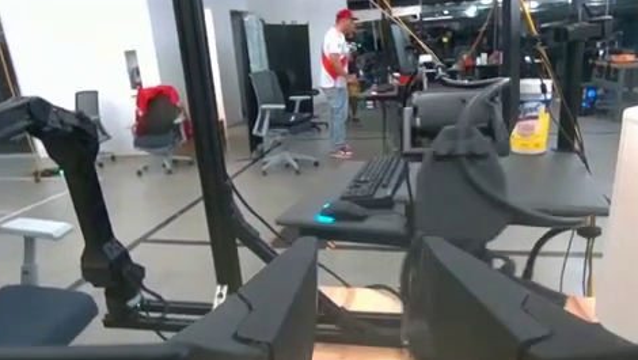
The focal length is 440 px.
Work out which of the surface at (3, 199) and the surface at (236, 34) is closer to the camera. surface at (3, 199)
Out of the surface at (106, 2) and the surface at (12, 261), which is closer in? surface at (12, 261)
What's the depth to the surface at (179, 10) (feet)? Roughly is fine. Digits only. 2
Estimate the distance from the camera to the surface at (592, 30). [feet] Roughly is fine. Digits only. 3
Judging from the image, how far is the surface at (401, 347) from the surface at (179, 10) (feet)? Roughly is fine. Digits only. 2
